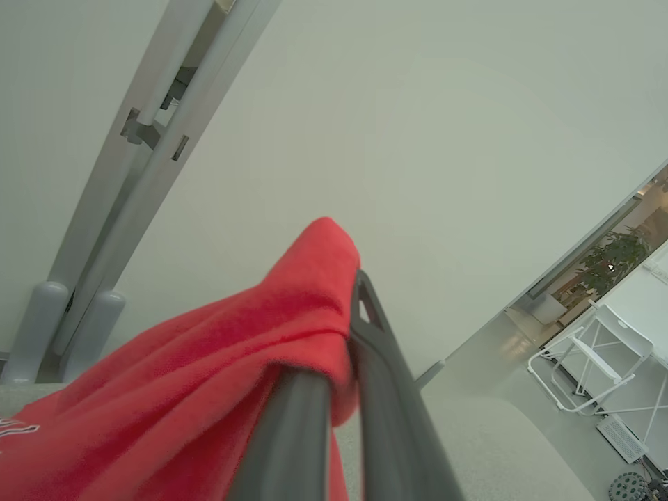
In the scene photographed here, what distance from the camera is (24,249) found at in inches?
15.46

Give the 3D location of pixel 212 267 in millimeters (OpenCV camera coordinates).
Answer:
(-171, 24, 477)

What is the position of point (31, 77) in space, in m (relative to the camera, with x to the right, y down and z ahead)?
(-0.284, -0.163, 0.317)

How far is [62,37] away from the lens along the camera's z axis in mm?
310

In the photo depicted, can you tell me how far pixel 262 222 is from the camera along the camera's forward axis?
0.467 metres

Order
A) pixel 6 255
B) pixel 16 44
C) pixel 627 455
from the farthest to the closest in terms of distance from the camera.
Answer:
pixel 627 455 → pixel 6 255 → pixel 16 44

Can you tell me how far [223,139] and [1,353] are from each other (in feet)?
1.444

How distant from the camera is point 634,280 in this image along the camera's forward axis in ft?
7.044

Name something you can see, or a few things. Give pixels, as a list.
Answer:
- seat [499, 444]
- red cloth [200, 390]

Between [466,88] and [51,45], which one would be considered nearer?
[51,45]

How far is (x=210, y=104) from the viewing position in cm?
37.7

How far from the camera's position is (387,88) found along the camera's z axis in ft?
1.337

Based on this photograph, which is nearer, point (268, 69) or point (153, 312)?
point (268, 69)

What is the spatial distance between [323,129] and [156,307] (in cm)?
33.2

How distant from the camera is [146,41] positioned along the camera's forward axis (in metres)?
0.335

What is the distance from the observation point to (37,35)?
302mm

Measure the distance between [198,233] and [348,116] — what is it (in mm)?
238

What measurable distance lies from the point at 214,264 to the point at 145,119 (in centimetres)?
19.5
